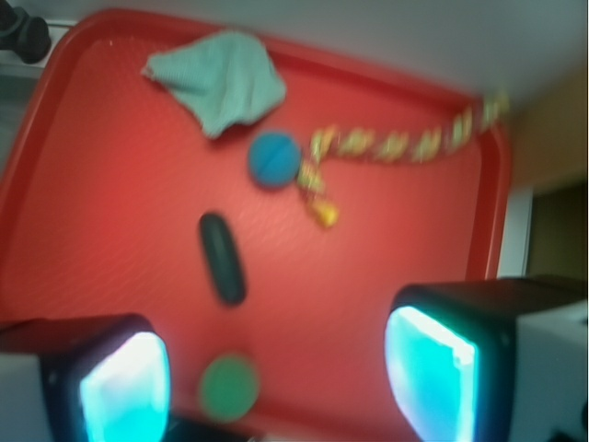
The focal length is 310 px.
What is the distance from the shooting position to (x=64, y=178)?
24.7 cm

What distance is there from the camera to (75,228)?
0.24 meters

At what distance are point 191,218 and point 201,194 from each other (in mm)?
21

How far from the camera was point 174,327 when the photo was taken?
23.3 cm

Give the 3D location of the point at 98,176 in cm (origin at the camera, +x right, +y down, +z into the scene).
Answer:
(-15.1, -4.1, 24.8)

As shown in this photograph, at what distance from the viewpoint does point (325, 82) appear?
0.874 ft

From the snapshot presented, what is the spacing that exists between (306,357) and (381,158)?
0.572ft

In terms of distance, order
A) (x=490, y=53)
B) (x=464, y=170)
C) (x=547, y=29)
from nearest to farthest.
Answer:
(x=547, y=29) < (x=490, y=53) < (x=464, y=170)

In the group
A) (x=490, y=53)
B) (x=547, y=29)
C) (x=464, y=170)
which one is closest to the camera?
(x=547, y=29)

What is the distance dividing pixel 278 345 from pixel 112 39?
0.31 metres

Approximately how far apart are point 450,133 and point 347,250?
0.418 feet

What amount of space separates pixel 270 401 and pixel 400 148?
228 millimetres

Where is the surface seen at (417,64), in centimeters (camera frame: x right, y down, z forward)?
(11.7, -13.7, 24.9)

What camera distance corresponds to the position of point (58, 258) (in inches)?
9.35

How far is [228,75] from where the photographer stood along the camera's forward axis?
23.0 cm

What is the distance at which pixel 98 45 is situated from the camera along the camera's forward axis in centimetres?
26.3

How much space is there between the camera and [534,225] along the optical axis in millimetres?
251

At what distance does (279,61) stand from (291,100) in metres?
0.04

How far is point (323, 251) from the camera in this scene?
9.66 inches

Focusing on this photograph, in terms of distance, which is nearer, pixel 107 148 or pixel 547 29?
pixel 547 29

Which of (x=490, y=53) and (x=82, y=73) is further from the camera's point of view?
(x=82, y=73)

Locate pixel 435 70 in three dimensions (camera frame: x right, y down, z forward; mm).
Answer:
(133, -132, 248)
